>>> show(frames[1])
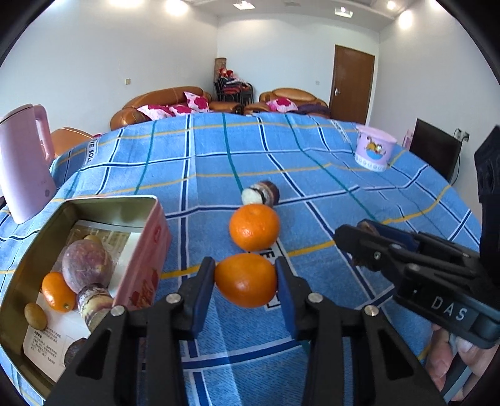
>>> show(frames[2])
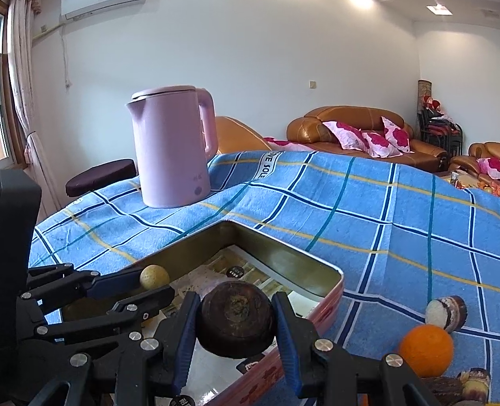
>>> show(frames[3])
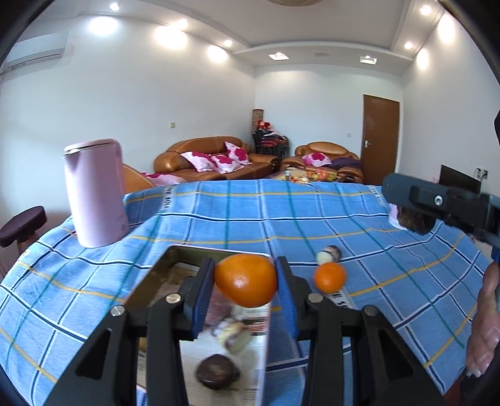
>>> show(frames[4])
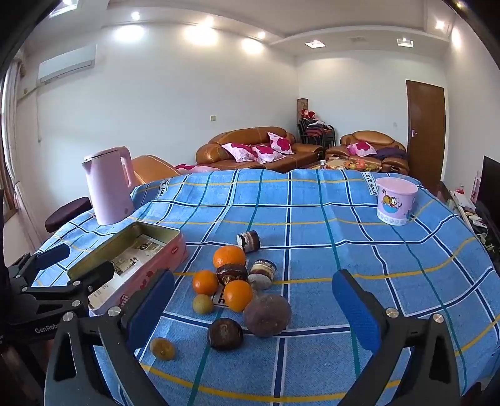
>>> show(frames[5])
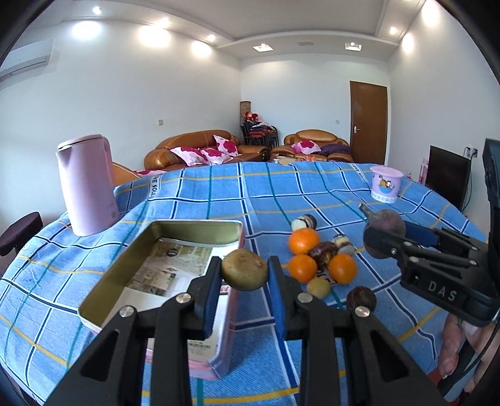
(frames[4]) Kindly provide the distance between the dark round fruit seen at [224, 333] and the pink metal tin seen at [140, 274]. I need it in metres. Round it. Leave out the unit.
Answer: 0.14
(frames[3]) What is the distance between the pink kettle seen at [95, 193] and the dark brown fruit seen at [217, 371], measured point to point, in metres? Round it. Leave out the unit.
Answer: 0.36
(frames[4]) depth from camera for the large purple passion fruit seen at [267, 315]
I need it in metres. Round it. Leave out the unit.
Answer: 0.16
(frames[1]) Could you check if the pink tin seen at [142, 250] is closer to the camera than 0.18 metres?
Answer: yes
